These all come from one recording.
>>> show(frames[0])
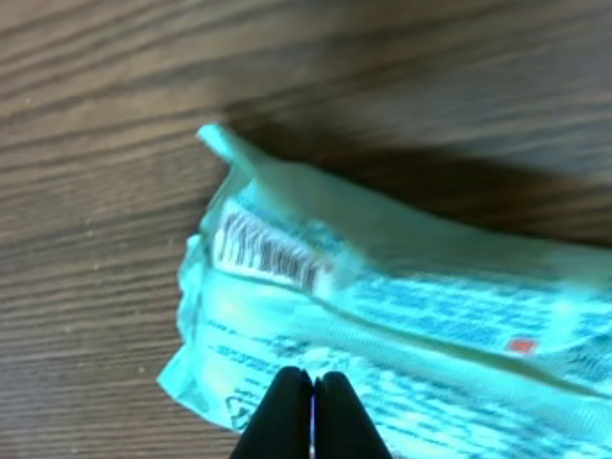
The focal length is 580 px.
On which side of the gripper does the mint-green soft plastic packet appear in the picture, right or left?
right
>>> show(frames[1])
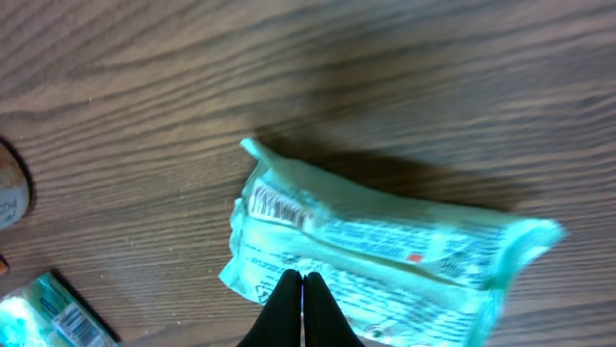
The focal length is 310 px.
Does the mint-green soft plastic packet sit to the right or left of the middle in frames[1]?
right
